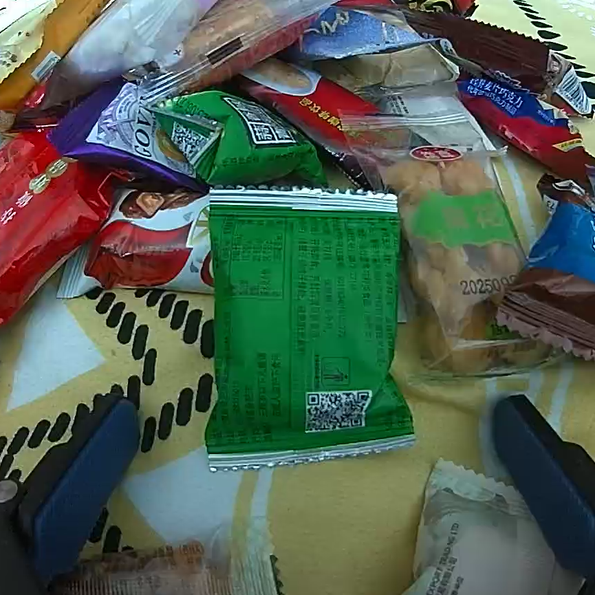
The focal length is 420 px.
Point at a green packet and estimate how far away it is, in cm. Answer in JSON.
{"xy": [303, 263], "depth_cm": 10.2}
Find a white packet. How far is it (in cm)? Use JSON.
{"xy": [483, 577], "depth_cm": 6.2}
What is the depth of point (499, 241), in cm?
10.7
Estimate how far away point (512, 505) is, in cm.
7.8
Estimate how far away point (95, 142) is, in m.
0.114
